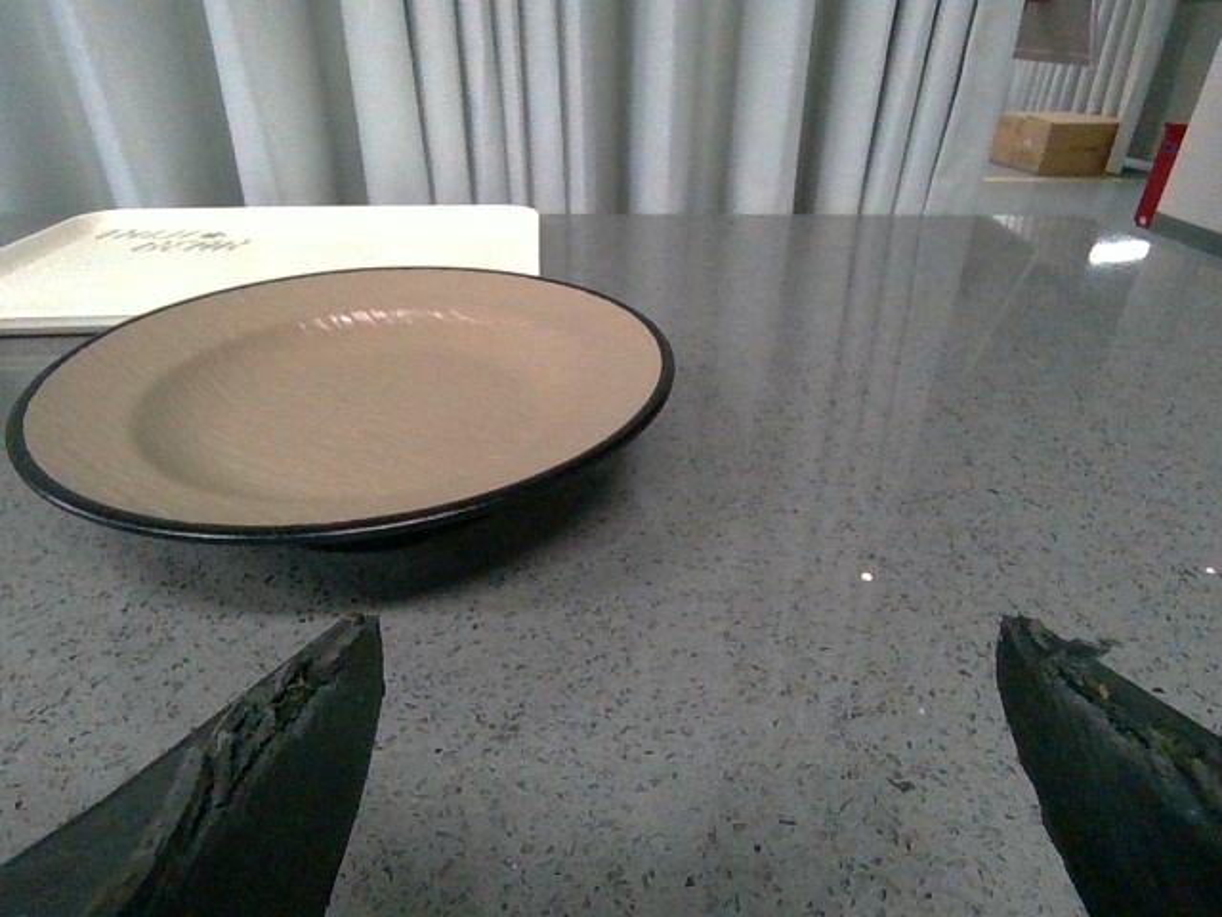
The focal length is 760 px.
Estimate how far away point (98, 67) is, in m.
0.619
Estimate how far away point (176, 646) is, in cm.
21.9
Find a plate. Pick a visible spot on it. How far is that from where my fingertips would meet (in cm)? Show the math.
Where the fingertips would meet: pixel (670, 638), depth ≈ 10.0 cm
Plate: pixel (342, 390), depth ≈ 32.0 cm
Forward = object depth − fingertip depth = 32.0 − 10.0 = 22.0 cm
Right of the fingertips ≈ -12.1 cm
Down from the fingertips ≈ -5.5 cm
Distance = √(forward² + right² + down²) = √(22.0² + (-12.1)² + (-5.5)²) = 25.7 cm
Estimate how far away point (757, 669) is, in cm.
21.3
